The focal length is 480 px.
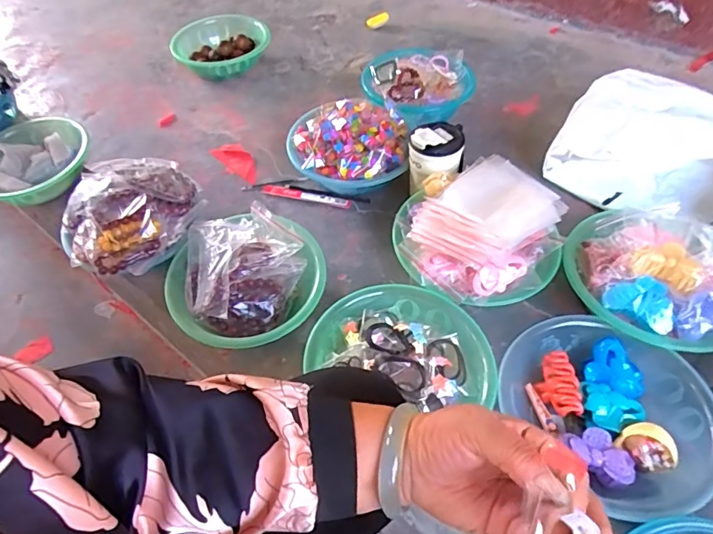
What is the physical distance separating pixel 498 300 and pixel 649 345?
0.629ft

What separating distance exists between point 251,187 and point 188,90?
41.4cm

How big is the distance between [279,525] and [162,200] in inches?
23.03

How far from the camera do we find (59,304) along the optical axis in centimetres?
104.3

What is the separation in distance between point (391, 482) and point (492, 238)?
0.383 metres

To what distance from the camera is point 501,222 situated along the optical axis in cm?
69.6

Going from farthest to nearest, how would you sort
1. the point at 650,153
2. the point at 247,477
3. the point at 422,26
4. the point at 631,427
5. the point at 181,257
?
the point at 422,26, the point at 650,153, the point at 181,257, the point at 631,427, the point at 247,477

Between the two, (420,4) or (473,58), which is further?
(420,4)

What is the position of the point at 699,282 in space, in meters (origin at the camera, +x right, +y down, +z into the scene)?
(0.426, 0.019, 0.649)

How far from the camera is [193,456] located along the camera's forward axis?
31.0cm

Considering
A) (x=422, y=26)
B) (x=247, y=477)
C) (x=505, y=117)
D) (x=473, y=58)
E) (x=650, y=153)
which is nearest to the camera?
(x=247, y=477)

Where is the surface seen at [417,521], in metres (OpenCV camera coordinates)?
(0.070, 0.302, 0.581)

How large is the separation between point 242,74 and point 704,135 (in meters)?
0.947

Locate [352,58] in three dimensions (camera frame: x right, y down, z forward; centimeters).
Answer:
(-1.2, -51.9, 120.3)

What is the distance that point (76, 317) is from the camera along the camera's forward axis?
1026 millimetres

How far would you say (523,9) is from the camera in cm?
131.3

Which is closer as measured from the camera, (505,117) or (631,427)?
(631,427)

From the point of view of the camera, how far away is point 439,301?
0.692m

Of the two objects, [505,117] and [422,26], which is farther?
[422,26]

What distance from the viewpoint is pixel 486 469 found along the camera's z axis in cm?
32.2

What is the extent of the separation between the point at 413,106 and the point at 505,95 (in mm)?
274

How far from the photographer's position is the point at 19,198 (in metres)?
0.878

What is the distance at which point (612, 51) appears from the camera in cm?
127.4
